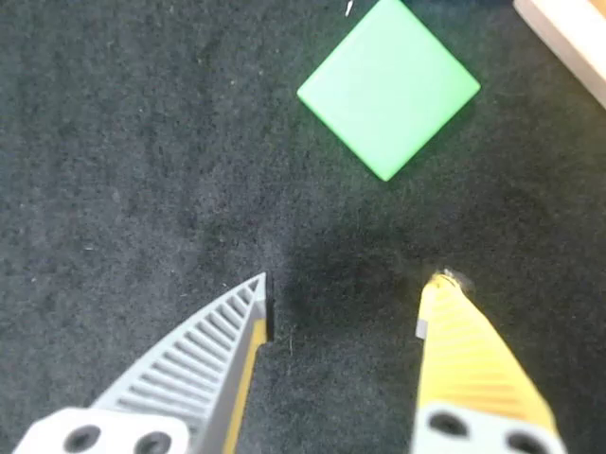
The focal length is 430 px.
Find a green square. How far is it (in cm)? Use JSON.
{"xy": [388, 88], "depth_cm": 11.2}
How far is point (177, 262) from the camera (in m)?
0.13
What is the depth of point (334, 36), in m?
0.12
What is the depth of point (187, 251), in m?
0.13
